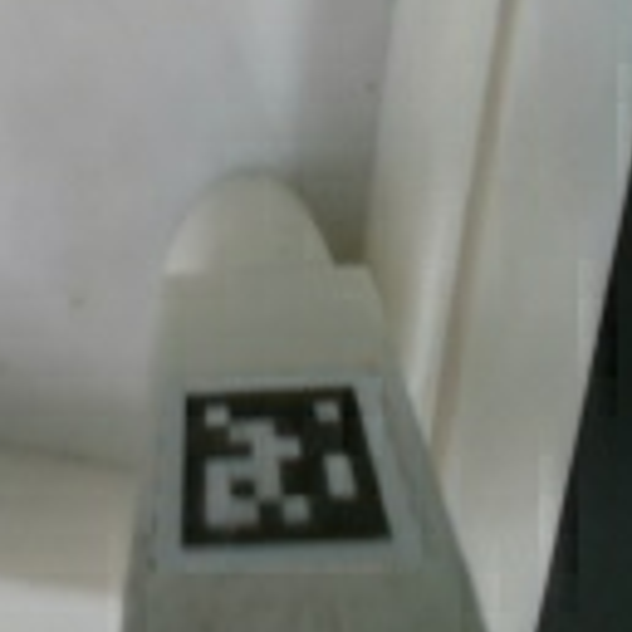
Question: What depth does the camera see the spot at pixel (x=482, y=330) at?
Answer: It's roughly 0.120 m from the lens.

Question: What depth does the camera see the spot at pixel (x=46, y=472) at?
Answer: It's roughly 0.138 m from the lens.

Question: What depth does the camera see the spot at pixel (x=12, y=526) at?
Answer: It's roughly 0.125 m from the lens.

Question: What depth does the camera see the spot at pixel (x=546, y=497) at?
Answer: It's roughly 0.126 m from the lens.

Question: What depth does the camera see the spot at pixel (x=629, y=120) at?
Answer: It's roughly 0.116 m from the lens.

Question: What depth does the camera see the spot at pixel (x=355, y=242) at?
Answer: It's roughly 0.144 m from the lens.

